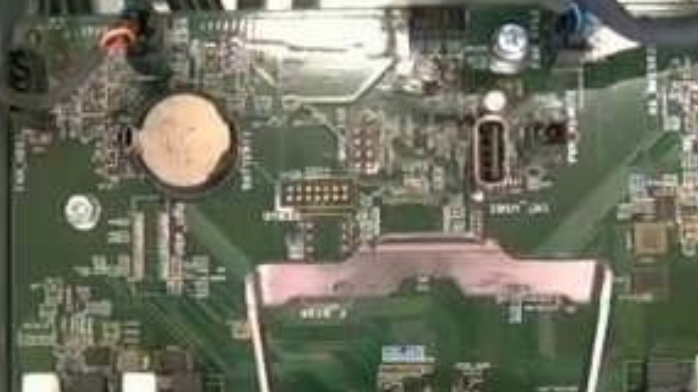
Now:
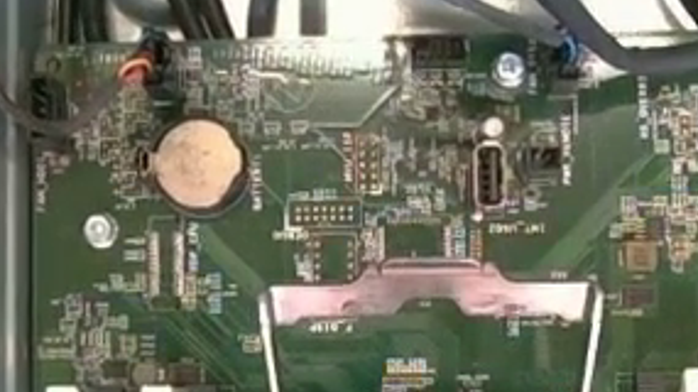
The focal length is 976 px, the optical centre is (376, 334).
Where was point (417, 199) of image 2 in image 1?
[414, 178]
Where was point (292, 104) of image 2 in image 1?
[284, 78]
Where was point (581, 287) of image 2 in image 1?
[589, 265]
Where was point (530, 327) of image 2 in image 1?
[533, 312]
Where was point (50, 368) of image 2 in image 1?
[29, 356]
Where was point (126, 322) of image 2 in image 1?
[109, 307]
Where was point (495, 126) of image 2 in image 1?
[497, 100]
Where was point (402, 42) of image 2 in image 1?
[399, 13]
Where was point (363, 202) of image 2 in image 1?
[358, 181]
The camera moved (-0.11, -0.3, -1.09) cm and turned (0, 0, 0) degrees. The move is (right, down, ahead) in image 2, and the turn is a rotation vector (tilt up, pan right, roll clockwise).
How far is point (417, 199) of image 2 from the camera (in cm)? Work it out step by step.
Same point in image 1: (414, 178)
Lens distortion: small
Corrected for the turn = (414, 178) rotated by (0, 0, 0) degrees = (414, 178)
Parallax in y = 178 - 199 = -21 px
Pixels from centre = 178 - 334 = -156 px
Depth = (focal length * move down - pixels from centre * move ahead) / parallax = (976 * (-0.3) - (-156) * (-1.09)) / (-21) = (-292.8 - 170.04) / (-21) = -462.84 / (-21) = 22.0 cm
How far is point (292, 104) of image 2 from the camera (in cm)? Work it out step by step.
Same point in image 1: (284, 78)
Lens distortion: small
Corrected for the turn = (284, 78) rotated by (0, 0, 0) degrees = (284, 78)
Parallax in y = 78 - 104 = -26 px
Pixels from centre = 78 - 334 = -256 px
Depth = (focal length * move down - pixels from centre * move ahead) / parallax = (976 * (-0.3) - (-256) * (-1.09)) / (-26) = (-292.8 - 279.04) / (-26) = -571.84 / (-26) = 22.0 cm
